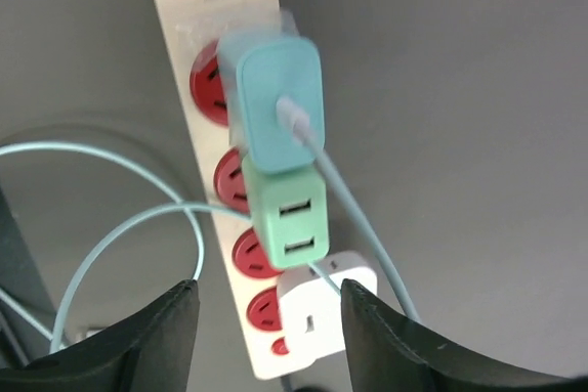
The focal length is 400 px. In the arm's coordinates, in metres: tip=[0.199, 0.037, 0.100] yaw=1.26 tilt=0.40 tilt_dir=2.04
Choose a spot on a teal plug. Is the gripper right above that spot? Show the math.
Teal plug: at (265, 64)
Spot straight below the gripper: (234, 213)
Error right in the picture: about 0.005 m
Error up in the picture: about 0.075 m
Picture right, in the arm's axes = (cos(yaw), sin(yaw)) = (cos(1.26), sin(1.26)) = (0.306, 0.952)
Picture up, in the arm's axes = (-sin(yaw), cos(yaw)) = (-0.952, 0.306)
Move = error right * picture right + error up * picture up = 0.005 * (0.306, 0.952) + 0.075 * (-0.952, 0.306) = (-0.070, 0.028) m
New position = tip + move = (0.199, 0.037) + (-0.070, 0.028) = (0.129, 0.065) m
Length of the move = sqrt((-0.070)^2 + 0.028^2) = 0.075 m
Lined up (within 0.02 m)? 0.075 >= 0.02, so no
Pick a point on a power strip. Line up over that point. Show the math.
Power strip: at (179, 6)
Spot straight below the gripper: (234, 213)
Error right in the picture: about -0.015 m
Error up in the picture: about 0.089 m
Picture right, in the arm's axes = (cos(yaw), sin(yaw)) = (cos(1.26), sin(1.26)) = (0.306, 0.952)
Picture up, in the arm's axes = (-sin(yaw), cos(yaw)) = (-0.952, 0.306)
Move = error right * picture right + error up * picture up = -0.015 * (0.306, 0.952) + 0.089 * (-0.952, 0.306) = (-0.089, 0.013) m
New position = tip + move = (0.199, 0.037) + (-0.089, 0.013) = (0.110, 0.050) m
Length of the move = sqrt((-0.089)^2 + 0.013^2) = 0.090 m
Lined up before moving (within 0.02 m)? 0.090 >= 0.02, so no
